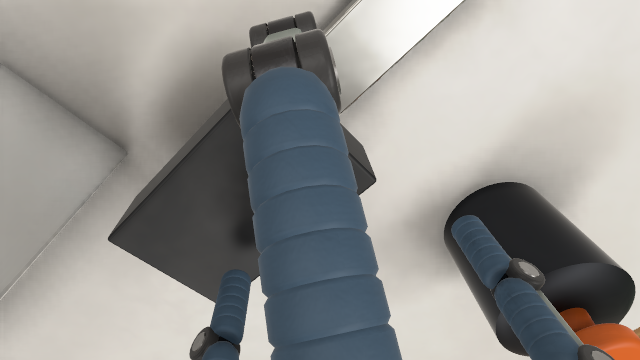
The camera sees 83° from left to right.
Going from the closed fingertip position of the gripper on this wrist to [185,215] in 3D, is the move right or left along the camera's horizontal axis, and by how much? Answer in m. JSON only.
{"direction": "left", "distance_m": 0.079}

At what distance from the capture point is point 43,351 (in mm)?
362

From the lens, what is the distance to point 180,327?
358 millimetres

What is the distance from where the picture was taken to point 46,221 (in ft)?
0.59

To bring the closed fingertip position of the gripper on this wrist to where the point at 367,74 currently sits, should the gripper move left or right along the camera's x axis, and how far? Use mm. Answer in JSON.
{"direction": "right", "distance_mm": 23}

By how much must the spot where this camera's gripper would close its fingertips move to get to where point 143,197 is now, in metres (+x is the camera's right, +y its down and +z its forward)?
(-0.103, 0.001, 0.021)

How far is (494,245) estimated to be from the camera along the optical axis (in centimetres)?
16.5

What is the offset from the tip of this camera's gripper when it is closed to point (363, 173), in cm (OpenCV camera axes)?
(1.6, -1.2, 1.3)

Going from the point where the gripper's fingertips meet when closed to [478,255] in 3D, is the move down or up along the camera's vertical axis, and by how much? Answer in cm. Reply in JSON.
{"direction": "down", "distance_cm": 2.6}

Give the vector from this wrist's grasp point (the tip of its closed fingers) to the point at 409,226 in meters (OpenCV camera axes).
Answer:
(0.071, 0.032, 0.138)

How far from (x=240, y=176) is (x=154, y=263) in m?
0.08

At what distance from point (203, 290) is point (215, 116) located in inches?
4.21

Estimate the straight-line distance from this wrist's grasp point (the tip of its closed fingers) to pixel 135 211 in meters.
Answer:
0.10

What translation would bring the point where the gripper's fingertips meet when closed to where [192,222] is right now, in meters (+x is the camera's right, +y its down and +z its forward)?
(-0.076, 0.015, 0.021)

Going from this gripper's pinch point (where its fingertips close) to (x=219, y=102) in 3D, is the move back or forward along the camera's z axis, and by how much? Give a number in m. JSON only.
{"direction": "forward", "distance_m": 0.073}

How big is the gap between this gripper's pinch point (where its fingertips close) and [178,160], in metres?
0.08

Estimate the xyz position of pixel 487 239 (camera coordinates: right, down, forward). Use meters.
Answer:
(0.077, 0.027, 0.168)

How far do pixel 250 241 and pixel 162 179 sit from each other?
5.8 cm

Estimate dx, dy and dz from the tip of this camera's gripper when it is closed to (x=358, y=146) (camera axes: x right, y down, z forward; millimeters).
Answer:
(16, -28, 38)

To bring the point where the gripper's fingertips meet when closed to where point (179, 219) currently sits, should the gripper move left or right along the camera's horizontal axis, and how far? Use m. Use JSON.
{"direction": "left", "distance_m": 0.082}
